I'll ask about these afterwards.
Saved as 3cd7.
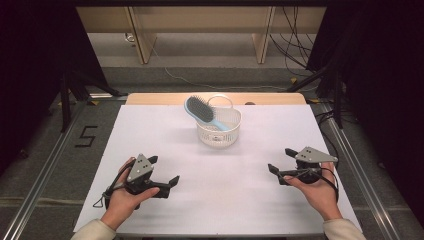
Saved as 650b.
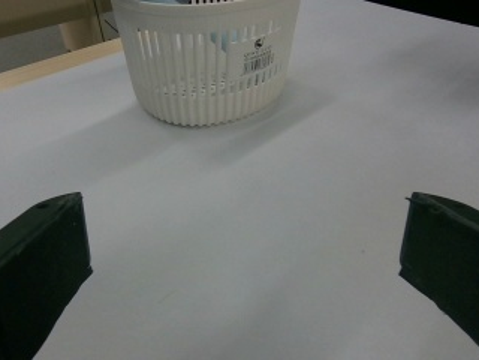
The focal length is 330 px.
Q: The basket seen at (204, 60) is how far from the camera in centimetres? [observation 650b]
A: 24.2 cm
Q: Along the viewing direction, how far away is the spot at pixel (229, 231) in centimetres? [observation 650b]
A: 20.9 cm
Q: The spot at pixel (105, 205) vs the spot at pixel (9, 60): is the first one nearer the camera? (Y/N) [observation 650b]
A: Y
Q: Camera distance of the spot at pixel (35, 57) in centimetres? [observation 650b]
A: 195.2 cm
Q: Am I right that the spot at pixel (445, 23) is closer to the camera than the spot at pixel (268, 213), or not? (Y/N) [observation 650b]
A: N
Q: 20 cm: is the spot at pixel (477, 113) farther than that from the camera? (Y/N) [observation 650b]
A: Y
